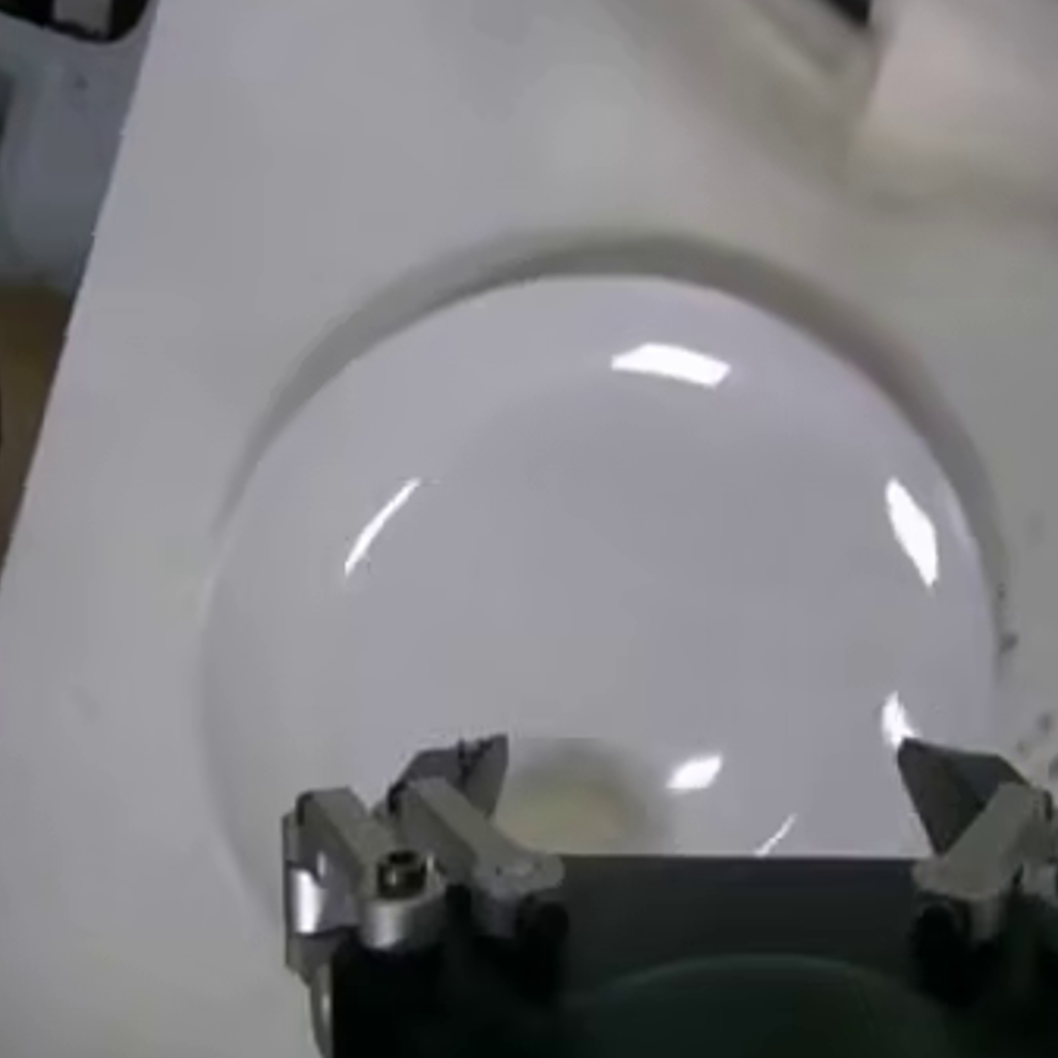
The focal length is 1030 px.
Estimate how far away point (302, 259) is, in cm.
39.8
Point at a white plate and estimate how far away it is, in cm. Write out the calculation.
Pixel: (601, 541)
Edge pixels: (212, 599), (977, 549)
Apparent size = √((977 - 212)² + (599 - 549)²) = 767 px
Real size ≈ 29.6 cm
Depth = focal length × real size / apparent size = 1030 × 29.6 / 767 = 39.7 cm
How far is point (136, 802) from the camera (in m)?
0.40
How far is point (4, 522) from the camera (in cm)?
106.6
